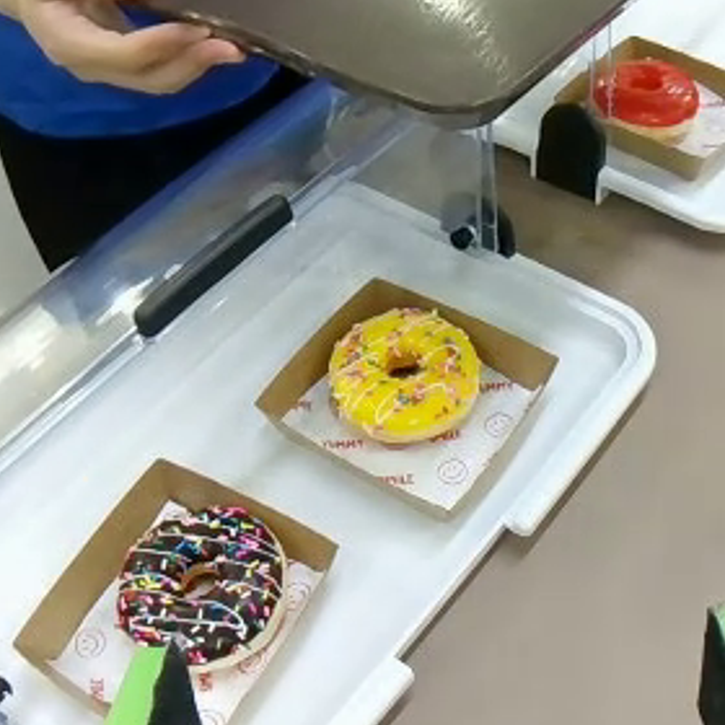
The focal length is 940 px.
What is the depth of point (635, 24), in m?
0.866
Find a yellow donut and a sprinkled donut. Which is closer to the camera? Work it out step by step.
Yellow donut: pixel (405, 374), depth ≈ 58.0 cm
Sprinkled donut: pixel (203, 578), depth ≈ 47.6 cm
Comparison: 47.6 < 58.0
Closer: sprinkled donut
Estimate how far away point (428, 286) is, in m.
0.645
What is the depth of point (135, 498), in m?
0.523
